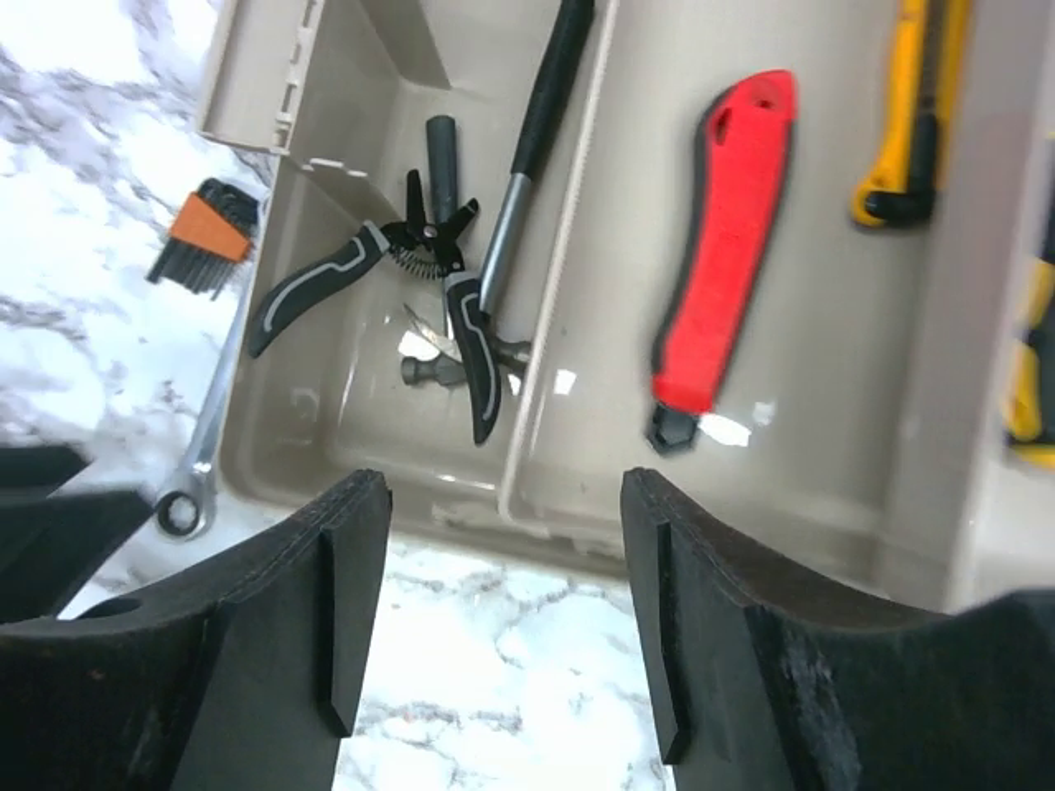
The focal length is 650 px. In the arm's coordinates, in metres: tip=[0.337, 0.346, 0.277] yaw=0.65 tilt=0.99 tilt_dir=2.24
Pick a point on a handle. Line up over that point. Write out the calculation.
Handle: at (346, 264)
Going straight down, the gripper lands at: (527, 481)
Error right in the image: about -0.094 m
Error up in the image: about 0.111 m
Image right, in the arm's axes = (cos(yaw), sin(yaw)) = (cos(0.65), sin(0.65)) = (0.796, 0.605)
Image up, in the arm's axes = (-sin(yaw), cos(yaw)) = (-0.605, 0.796)
Move = error right * image right + error up * image up = -0.094 * (0.796, 0.605) + 0.111 * (-0.605, 0.796) = (-0.142, 0.031) m
Goal = tip + move = (0.337, 0.346) + (-0.142, 0.031) = (0.195, 0.377) m
Length of the move = sqrt((-0.142)^2 + 0.031^2) = 0.145 m
Already lined up (within 0.02 m)? 0.145 >= 0.02, so no
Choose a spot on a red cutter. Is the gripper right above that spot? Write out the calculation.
Red cutter: at (749, 124)
Going straight down, the gripper lands at: (527, 481)
Error right in the image: about 0.091 m
Error up in the image: about 0.139 m
Image right, in the arm's axes = (cos(yaw), sin(yaw)) = (cos(0.65), sin(0.65)) = (0.796, 0.605)
Image up, in the arm's axes = (-sin(yaw), cos(yaw)) = (-0.605, 0.796)
Move = error right * image right + error up * image up = 0.091 * (0.796, 0.605) + 0.139 * (-0.605, 0.796) = (-0.012, 0.166) m
Goal = tip + move = (0.337, 0.346) + (-0.012, 0.166) = (0.325, 0.512) m
Length of the move = sqrt((-0.012)^2 + 0.166^2) = 0.166 m
Lined up (within 0.02 m)? 0.166 >= 0.02, so no
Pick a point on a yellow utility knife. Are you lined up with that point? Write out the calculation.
Yellow utility knife: at (895, 193)
Going straight down, the gripper lands at: (527, 481)
Error right in the image: about 0.150 m
Error up in the image: about 0.112 m
Image right, in the arm's axes = (cos(yaw), sin(yaw)) = (cos(0.65), sin(0.65)) = (0.796, 0.605)
Image up, in the arm's axes = (-sin(yaw), cos(yaw)) = (-0.605, 0.796)
Move = error right * image right + error up * image up = 0.150 * (0.796, 0.605) + 0.112 * (-0.605, 0.796) = (0.052, 0.180) m
Goal = tip + move = (0.337, 0.346) + (0.052, 0.180) = (0.389, 0.526) m
Length of the move = sqrt(0.052^2 + 0.180^2) = 0.187 m
Lined up (within 0.02 m)? 0.187 >= 0.02, so no
